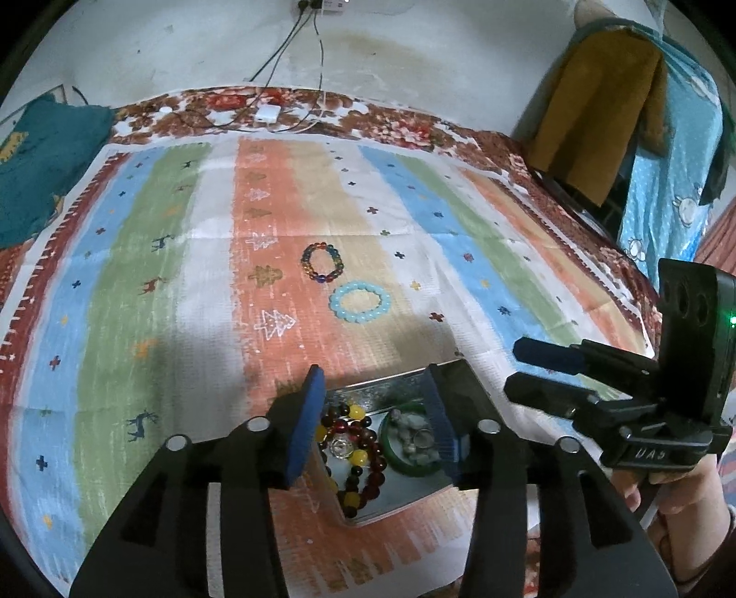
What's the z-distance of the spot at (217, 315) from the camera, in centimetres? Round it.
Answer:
The camera is 26 cm from the spot at (217, 315).
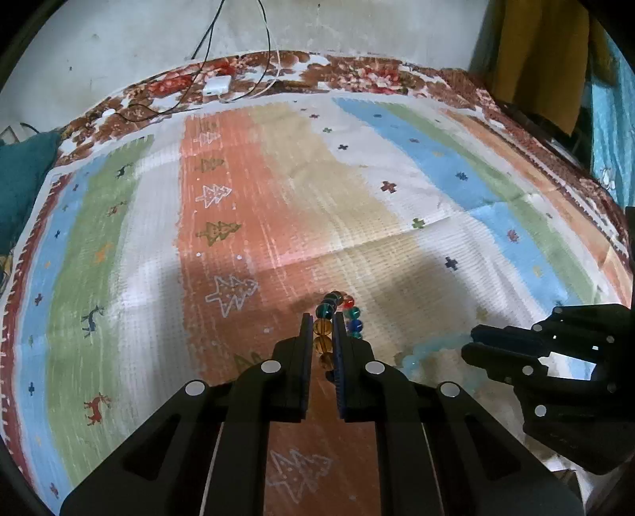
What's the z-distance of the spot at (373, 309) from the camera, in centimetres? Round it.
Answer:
The camera is 18 cm from the spot at (373, 309).
